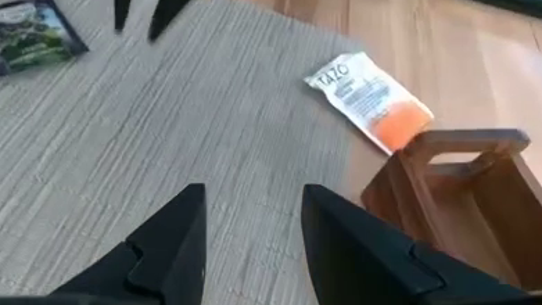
Of the two, pixel [404, 86] and pixel [535, 183], the farther is pixel [404, 86].
Judging by eye, pixel [365, 185] is 29.4 cm from the camera.
Relative to the camera, pixel [383, 205] sits at a depth of 27.0 cm.
Of pixel [471, 2] and pixel [243, 272], the one in front from the camera's view is pixel [243, 272].
The estimated depth of pixel [136, 43] from the camera is 31.8 cm.
